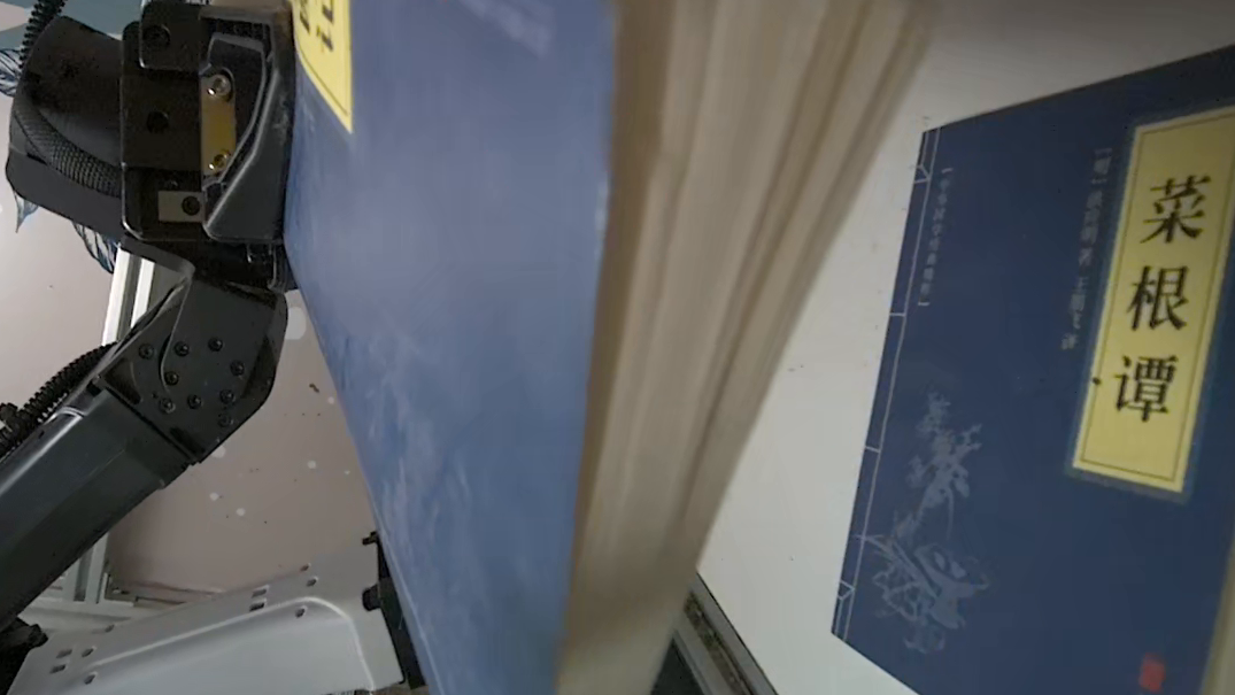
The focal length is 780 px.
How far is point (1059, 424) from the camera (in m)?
0.222
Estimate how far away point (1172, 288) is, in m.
0.197
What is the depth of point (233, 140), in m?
0.240
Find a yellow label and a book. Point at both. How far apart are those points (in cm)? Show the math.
Yellow label: pixel (1190, 156), depth ≈ 20.0 cm
Book: pixel (1129, 218), depth ≈ 21.4 cm
Offset in the image plane ≈ 1.5 cm
Depth offset = 21.4 − 20.0 = 1.4 cm
Straight-line distance = √(offset in the image plane² + depth offset²) = √(1.5² + 1.4²) = 2.1 cm
